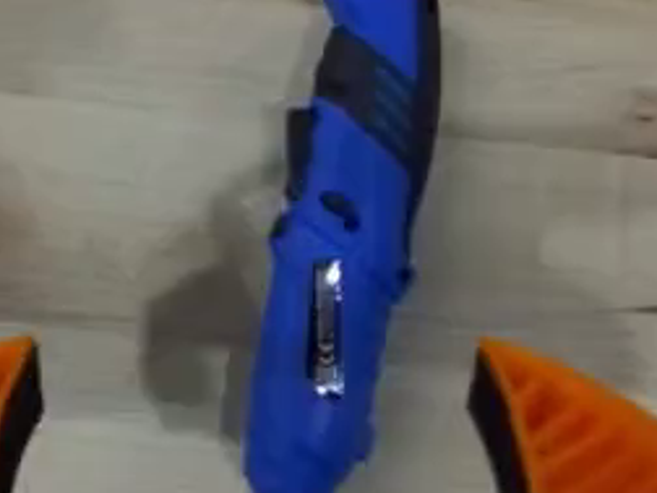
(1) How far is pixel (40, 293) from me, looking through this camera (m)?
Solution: 0.383 m.
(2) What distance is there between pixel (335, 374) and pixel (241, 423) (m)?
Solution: 0.064 m.
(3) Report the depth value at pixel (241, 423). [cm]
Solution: 39.1 cm.
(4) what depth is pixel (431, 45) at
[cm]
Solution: 36.2 cm.
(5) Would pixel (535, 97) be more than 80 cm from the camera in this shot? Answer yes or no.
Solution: No.
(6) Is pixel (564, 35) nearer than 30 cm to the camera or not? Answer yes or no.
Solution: No.
